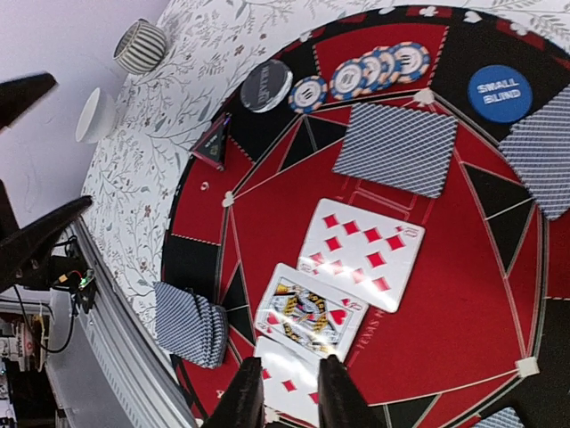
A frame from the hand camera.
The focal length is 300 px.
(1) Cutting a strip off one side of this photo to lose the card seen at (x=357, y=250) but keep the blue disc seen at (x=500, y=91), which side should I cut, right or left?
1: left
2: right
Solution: 1
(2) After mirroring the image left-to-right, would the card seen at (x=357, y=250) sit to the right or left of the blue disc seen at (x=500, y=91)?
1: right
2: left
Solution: 1
